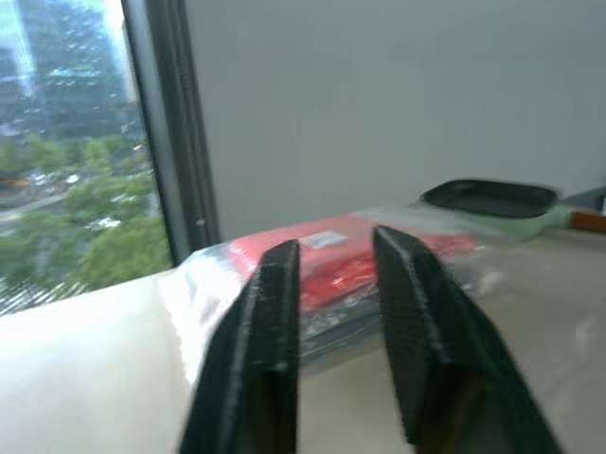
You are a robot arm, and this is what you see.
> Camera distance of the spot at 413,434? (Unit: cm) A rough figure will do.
Approx. 7 cm.
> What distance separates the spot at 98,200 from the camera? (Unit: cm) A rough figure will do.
Approx. 83 cm.
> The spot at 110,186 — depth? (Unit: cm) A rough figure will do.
Approx. 82 cm.
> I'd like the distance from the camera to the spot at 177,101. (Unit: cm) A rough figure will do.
Approx. 70 cm.
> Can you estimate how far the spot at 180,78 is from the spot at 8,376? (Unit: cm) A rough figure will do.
Approx. 57 cm.
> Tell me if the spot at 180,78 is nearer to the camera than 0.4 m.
No.
